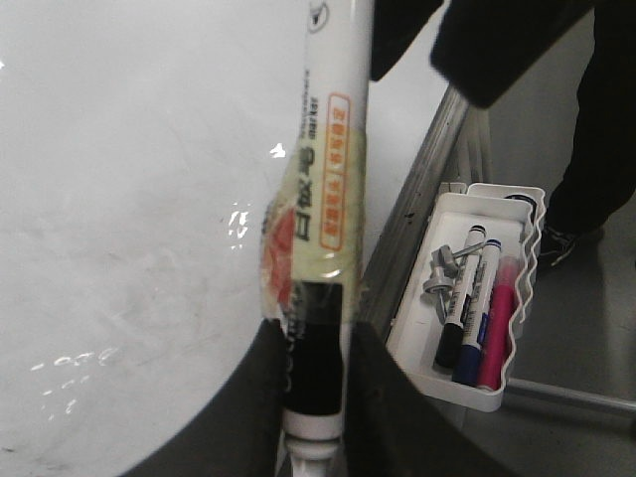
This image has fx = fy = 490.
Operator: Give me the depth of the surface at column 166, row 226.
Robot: ~19.2 centimeters
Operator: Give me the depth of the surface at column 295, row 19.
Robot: ~29.1 centimeters
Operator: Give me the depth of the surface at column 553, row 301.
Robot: ~122.5 centimeters
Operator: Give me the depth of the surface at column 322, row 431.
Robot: ~10.0 centimeters
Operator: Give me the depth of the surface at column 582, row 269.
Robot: ~126.0 centimeters
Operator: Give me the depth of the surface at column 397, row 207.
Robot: ~26.9 centimeters
